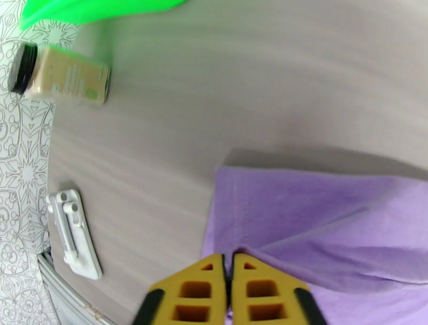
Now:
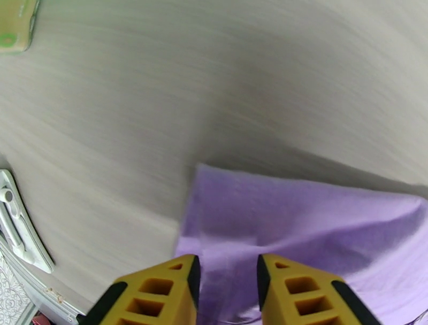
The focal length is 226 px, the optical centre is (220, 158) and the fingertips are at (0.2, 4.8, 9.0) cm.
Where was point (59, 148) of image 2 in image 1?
[126, 167]
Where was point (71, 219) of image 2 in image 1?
[127, 222]
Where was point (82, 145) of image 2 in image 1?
[144, 163]
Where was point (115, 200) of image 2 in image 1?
[167, 203]
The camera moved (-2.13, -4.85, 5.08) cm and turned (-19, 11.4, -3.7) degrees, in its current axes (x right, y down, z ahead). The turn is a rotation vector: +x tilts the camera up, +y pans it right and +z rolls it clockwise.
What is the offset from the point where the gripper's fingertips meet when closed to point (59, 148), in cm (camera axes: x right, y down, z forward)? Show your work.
Same point in image 1: (126, 167)
Lens distortion: small
Without the rotation = (126, 167) rotated by (19, -11.4, 3.7) degrees = (63, 77)
Shift in y = 77 - 148 = -71 px
Pixels from centre = 77 - 158 = -81 px
Depth = (focal length × move down - pixels from centre × move ahead) / shift = (226 × (-4.85) - (-81) × 5.08) / (-71) = (-1096.1 - (-411.48)) / (-71) = -684.62 / (-71) = 9.6 cm
Right of the camera ≈ -8.6 cm
Down from the camera ≈ -0.6 cm
From the fingertips = (right, down, depth) - fingertips = (-8.6, -0.6, 9.6) - (0.2, 4.8, 9.0) = (-8.8, -5.4, 0.6) cm
Would the fingertips close on that exact spot? no
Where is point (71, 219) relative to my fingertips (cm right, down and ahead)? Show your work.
Same point in image 1: (127, 222)
Lens distortion: too large to triangulate
Depth ≈ 11.7 cm
Right of the camera ≈ -9.8 cm
Down from the camera ≈ 4.0 cm
From the fingertips = (right, down, depth) - fingertips = (-9.8, 4.0, 11.7) - (0.2, 4.8, 9.0) = (-10.0, -0.8, 2.7) cm
Would the fingertips close on that exact spot? no
